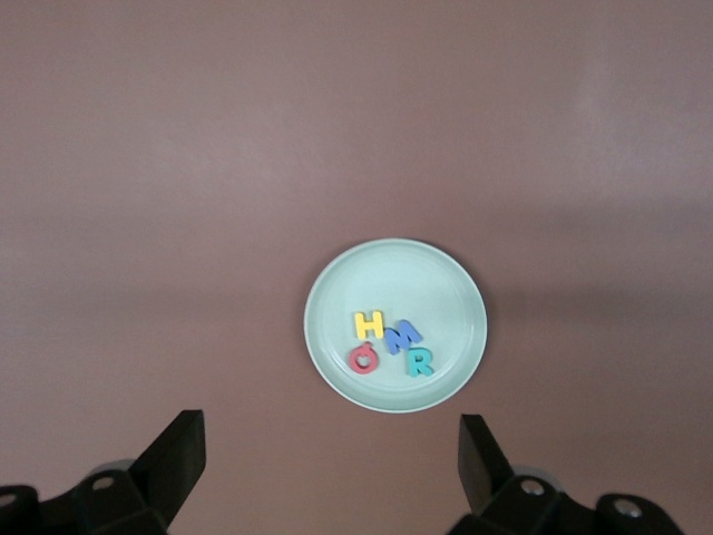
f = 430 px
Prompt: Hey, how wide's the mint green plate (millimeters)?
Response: 199 mm.

